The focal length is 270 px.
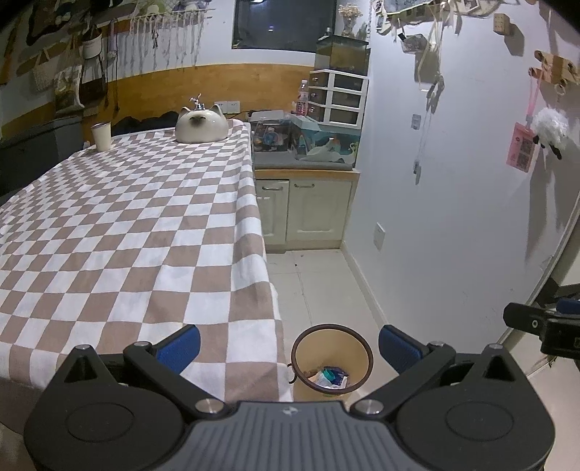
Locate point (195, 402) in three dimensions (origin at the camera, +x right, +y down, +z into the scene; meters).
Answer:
(-0.026, 0.036, 0.063)

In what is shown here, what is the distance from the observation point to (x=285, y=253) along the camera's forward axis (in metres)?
1.592

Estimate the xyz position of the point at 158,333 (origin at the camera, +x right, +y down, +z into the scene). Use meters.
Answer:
(-0.110, 0.054, 0.200)

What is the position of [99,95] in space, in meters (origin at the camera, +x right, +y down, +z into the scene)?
(-1.327, -1.174, 1.233)

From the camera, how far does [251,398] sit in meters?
0.173

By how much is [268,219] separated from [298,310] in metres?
0.525

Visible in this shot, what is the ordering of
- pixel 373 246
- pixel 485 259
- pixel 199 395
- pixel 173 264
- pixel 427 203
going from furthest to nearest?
1. pixel 373 246
2. pixel 427 203
3. pixel 485 259
4. pixel 173 264
5. pixel 199 395

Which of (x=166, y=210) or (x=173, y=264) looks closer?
(x=173, y=264)

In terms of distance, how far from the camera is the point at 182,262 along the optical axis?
27.7cm

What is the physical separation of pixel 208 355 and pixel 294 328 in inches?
39.04

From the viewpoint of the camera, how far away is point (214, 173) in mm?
511

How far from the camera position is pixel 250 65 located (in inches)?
55.16

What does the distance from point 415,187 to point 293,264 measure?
2.673 ft

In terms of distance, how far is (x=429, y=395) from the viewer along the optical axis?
6.0 centimetres

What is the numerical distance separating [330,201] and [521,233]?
108.5cm

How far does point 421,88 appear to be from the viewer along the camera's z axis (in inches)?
28.72

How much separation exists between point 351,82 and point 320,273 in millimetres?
1025

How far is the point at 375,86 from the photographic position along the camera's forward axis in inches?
41.12

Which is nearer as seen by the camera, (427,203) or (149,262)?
(149,262)

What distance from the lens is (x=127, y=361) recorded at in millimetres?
83

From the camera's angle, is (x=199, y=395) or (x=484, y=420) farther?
(x=199, y=395)

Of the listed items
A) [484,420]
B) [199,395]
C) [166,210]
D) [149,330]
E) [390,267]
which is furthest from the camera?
[390,267]

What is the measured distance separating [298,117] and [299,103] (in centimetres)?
13.7
